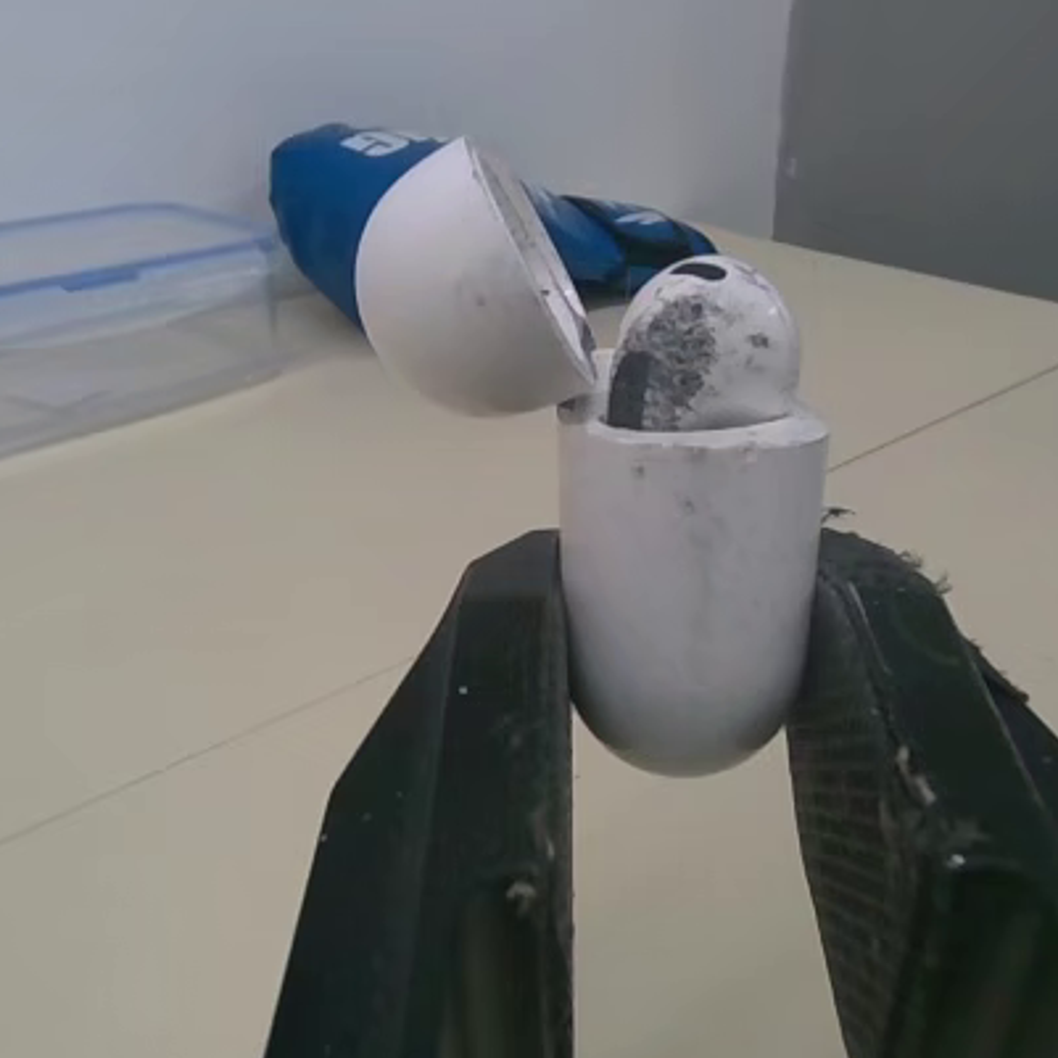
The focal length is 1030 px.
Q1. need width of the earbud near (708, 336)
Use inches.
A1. 0.5in

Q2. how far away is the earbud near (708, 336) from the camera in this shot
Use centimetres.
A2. 7.3cm

